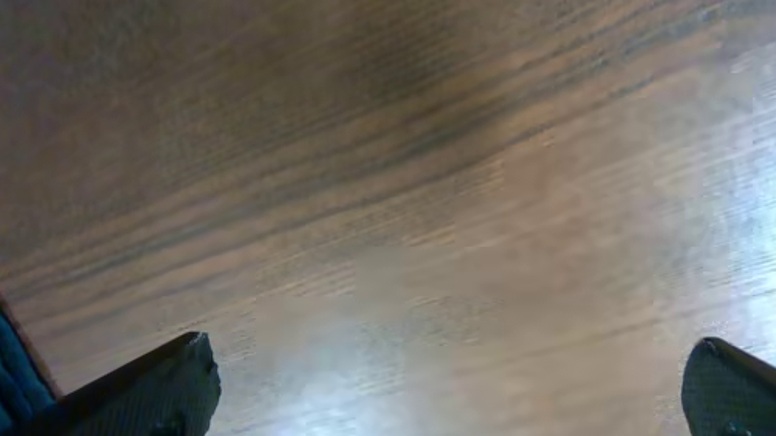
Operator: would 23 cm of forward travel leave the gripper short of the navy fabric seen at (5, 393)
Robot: No
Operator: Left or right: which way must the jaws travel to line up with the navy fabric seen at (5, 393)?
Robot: left
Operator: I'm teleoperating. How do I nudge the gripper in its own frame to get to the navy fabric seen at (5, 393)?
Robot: Left by 21.9 cm, then down by 12.8 cm, then forward by 10.6 cm
